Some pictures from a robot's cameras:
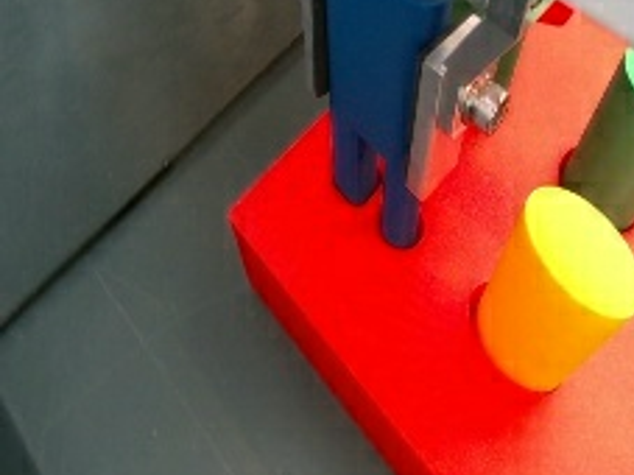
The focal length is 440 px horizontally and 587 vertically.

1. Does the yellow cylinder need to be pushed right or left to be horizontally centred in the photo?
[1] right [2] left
[2] left
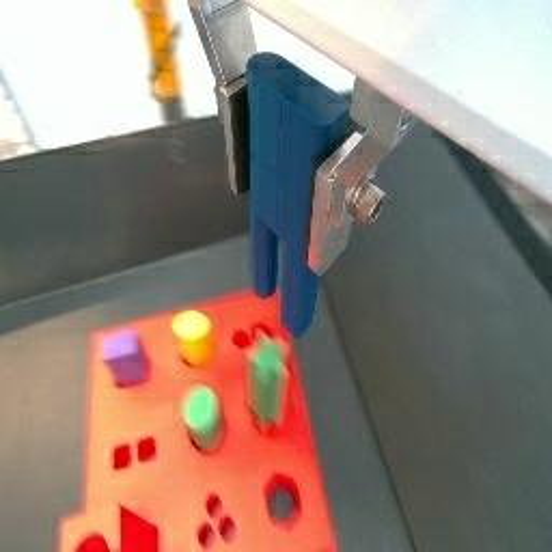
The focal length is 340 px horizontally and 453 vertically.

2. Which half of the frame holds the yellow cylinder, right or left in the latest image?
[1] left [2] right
[1] left
